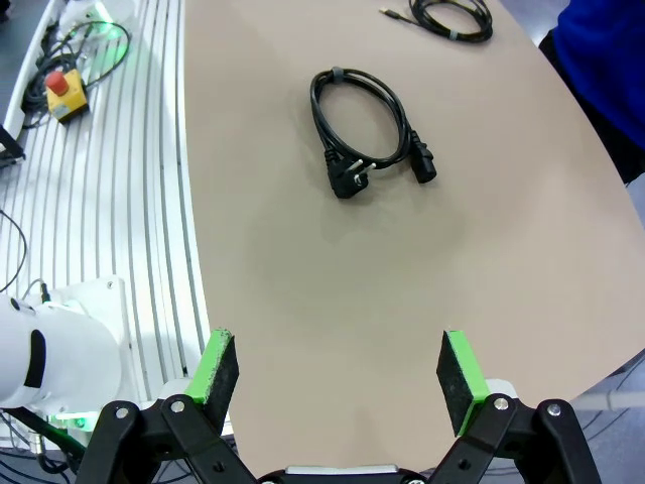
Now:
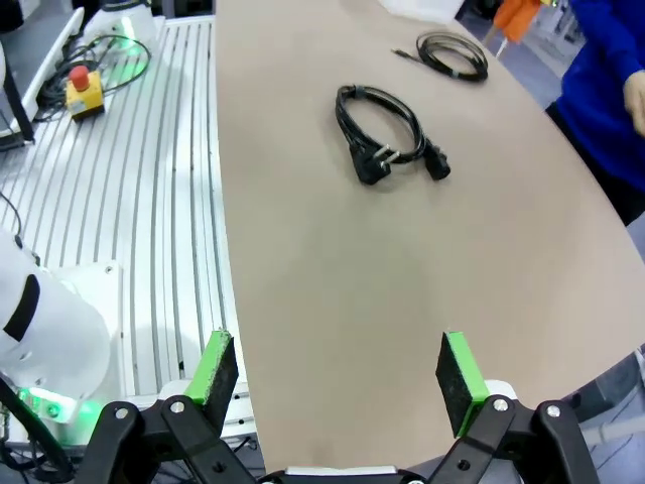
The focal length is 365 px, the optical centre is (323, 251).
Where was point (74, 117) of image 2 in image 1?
[60, 120]
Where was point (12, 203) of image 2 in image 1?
[15, 221]
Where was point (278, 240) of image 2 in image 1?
[251, 273]
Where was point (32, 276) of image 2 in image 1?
[36, 332]
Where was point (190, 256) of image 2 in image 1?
[184, 262]
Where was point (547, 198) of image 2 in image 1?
[552, 187]
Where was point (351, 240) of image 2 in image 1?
[324, 266]
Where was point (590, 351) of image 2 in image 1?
[577, 366]
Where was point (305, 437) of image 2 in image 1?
[281, 461]
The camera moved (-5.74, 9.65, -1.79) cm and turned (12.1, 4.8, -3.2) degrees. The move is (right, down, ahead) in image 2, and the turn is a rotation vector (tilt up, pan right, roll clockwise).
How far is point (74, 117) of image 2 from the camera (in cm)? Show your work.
Same point in image 1: (60, 120)
Lens distortion: too large to triangulate
Depth by eye ≈ 57.7 cm
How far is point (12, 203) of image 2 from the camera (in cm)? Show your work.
Same point in image 1: (15, 221)
Lens distortion: too large to triangulate
Depth by eye ≈ 47.5 cm
